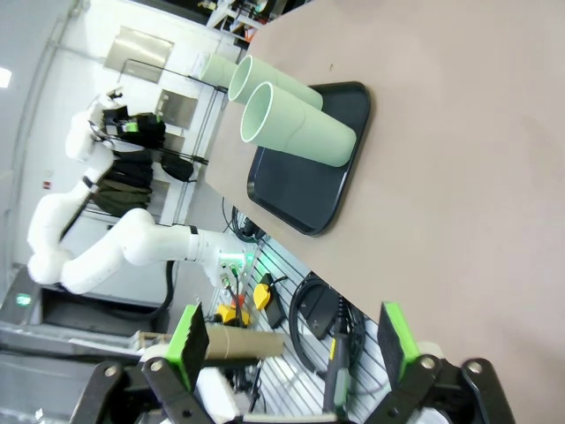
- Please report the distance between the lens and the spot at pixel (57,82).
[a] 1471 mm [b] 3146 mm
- b
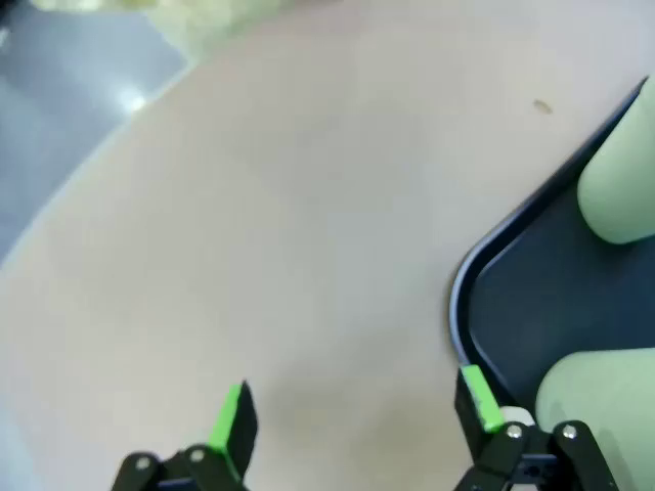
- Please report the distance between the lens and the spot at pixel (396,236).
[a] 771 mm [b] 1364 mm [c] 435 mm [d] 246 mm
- d
